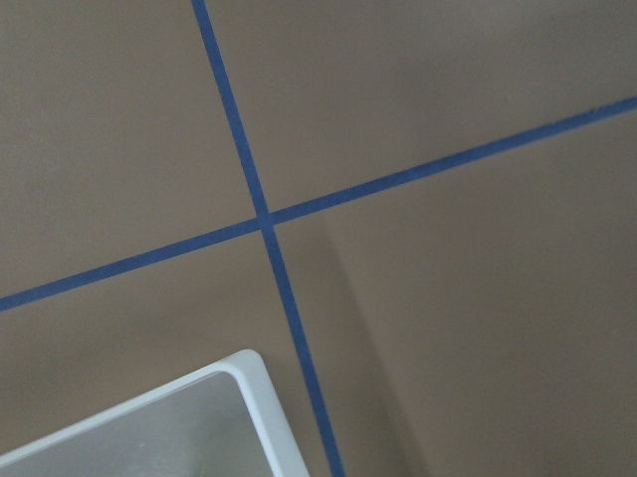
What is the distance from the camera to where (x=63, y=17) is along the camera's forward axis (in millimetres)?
365

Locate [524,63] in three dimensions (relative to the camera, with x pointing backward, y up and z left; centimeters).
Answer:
(-35.5, 13.7, -15.7)

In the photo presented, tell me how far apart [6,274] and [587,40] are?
19.06 inches

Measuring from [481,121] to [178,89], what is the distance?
235 mm

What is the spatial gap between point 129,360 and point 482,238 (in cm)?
28.3

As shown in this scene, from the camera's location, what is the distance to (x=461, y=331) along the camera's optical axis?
0.348 m

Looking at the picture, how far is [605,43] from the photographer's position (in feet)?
1.161

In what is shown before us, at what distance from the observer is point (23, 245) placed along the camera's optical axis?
1.175ft

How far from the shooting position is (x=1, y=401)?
35.3 cm

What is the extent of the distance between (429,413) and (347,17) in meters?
0.310

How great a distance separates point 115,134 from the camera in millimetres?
360

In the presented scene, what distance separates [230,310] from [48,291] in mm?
142

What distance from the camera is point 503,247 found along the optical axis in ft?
1.148

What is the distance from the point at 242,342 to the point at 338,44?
242 mm

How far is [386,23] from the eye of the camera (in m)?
0.359

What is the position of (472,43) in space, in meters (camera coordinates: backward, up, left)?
(-0.356, 0.153, -0.118)

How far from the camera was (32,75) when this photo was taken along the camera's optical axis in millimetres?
363

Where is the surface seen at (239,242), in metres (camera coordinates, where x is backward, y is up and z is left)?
(-0.355, -0.001, 0.061)
